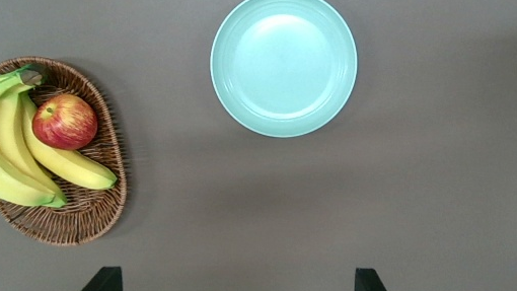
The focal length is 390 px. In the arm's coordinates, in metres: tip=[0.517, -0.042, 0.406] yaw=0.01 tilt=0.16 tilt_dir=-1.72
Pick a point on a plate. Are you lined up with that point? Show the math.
Plate: at (283, 60)
Where the gripper would land: (264, 102)
Gap right in the picture ≈ 0.028 m
Gap up in the picture ≈ 0.059 m
Picture right, in the arm's axes = (cos(yaw), sin(yaw)) = (cos(0.01), sin(0.01)) = (1.000, 0.010)
Picture up, in the arm's axes = (-sin(yaw), cos(yaw)) = (-0.010, 1.000)
Move = gap right * picture right + gap up * picture up = 0.028 * (1.000, 0.010) + 0.059 * (-0.010, 1.000) = (0.027, 0.059) m
Target = tip + move = (0.517, -0.042) + (0.027, 0.059) = (0.544, 0.017) m
Distance to move = sqrt(0.027^2 + 0.059^2) = 0.065 m
Lined up (within 0.02 m)? 0.065 >= 0.02, so no
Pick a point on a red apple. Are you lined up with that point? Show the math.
Red apple: at (64, 124)
Where the gripper would land: (264, 102)
Gap right in the picture ≈ -0.256 m
Gap up in the picture ≈ -0.013 m
Picture right, in the arm's axes = (cos(yaw), sin(yaw)) = (cos(0.01), sin(0.01)) = (1.000, 0.010)
Picture up, in the arm's axes = (-sin(yaw), cos(yaw)) = (-0.010, 1.000)
Move = gap right * picture right + gap up * picture up = -0.256 * (1.000, 0.010) + (-0.013) * (-0.010, 1.000) = (-0.256, -0.016) m
Target = tip + move = (0.517, -0.042) + (-0.256, -0.016) = (0.261, -0.058) m
Distance to move = sqrt((-0.256)^2 + (-0.016)^2) = 0.256 m
Lined up (within 0.02 m)? 0.256 >= 0.02, so no
